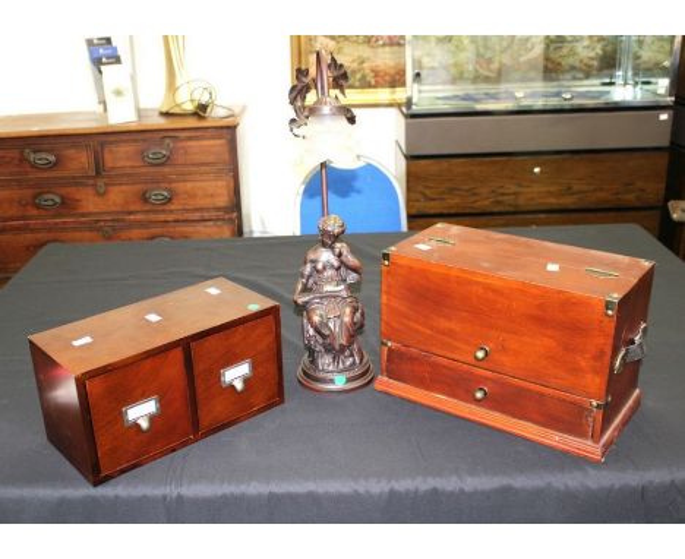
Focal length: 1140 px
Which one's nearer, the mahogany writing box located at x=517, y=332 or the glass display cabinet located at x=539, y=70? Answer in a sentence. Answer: Between the mahogany writing box located at x=517, y=332 and the glass display cabinet located at x=539, y=70, the one closer to the camera is the mahogany writing box.
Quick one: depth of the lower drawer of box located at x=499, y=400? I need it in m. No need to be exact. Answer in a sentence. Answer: In this image, the depth of the lower drawer of box located at x=499, y=400 is roughly 1.9 metres.
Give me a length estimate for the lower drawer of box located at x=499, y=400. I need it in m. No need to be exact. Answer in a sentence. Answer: Judging from the image, the lower drawer of box located at x=499, y=400 is about 0.4 metres long.
